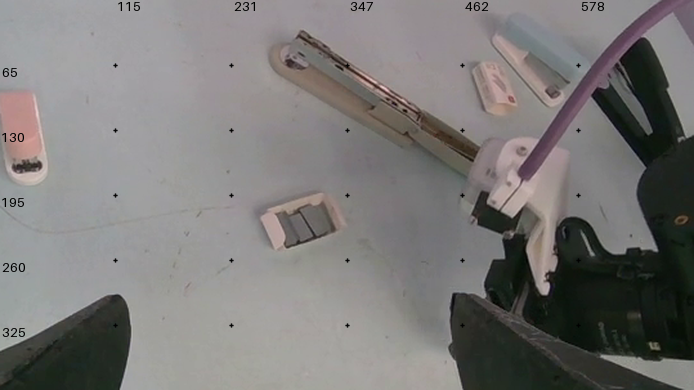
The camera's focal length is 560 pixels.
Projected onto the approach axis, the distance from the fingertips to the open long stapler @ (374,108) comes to 32.8 cm.
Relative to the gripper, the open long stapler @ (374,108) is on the right.
